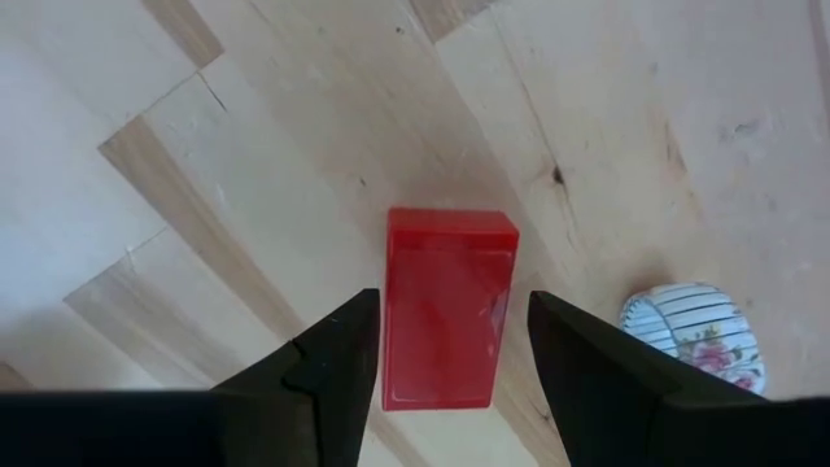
The gap from the gripper tips to the red block is around 0.008m.
